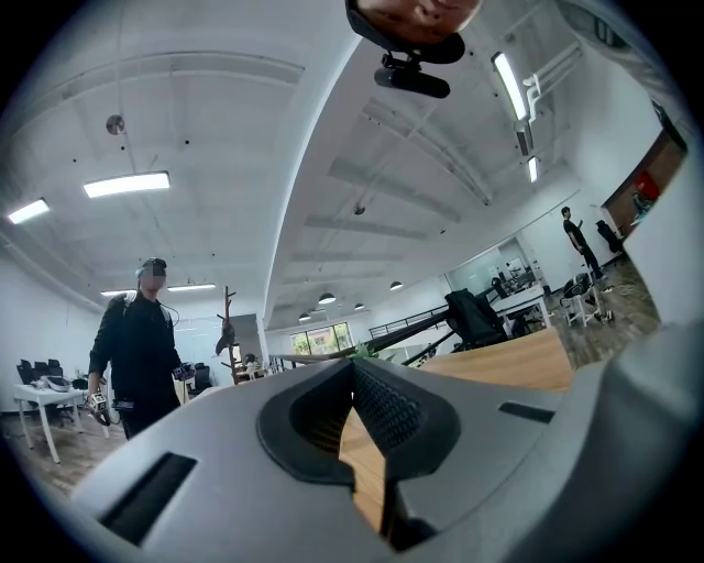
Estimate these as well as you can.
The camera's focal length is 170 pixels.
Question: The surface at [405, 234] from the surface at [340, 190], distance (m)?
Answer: Looks like 2.669 m.

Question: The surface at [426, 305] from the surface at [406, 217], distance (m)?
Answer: Looks like 3.344 m.

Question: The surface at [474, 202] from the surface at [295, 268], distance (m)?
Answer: Looks like 5.626 m.

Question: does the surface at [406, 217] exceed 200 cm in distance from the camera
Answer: yes

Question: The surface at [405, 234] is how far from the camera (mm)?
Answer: The camera is 4692 mm from the surface at [405, 234].

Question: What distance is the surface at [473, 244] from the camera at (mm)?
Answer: Somewhere near 4778 mm.

